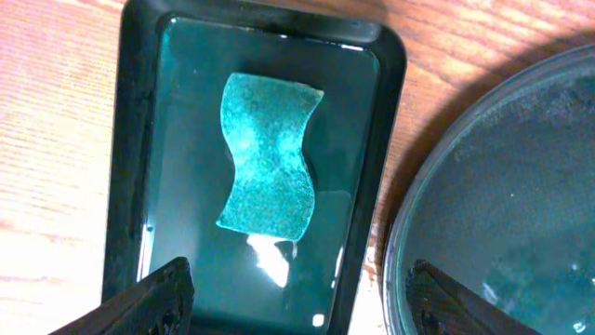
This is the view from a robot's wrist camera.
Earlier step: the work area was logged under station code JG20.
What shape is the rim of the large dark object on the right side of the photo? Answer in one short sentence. Its rim is curved.
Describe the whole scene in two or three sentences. A small green item with wavy sides lies in a black rectangular tray on a wooden surface. To the right is part of a large dark object with a curved rim. Two dark gripper fingers reach in from the bottom edge of the photo.
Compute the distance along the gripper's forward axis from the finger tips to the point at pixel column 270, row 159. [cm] Roughly 13.0 centimeters.
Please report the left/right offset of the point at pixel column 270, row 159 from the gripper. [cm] Roughly 2.1 centimeters to the left for the point at pixel column 270, row 159.
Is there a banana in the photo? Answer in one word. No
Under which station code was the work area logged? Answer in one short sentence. The work area was logged under station code JG20.
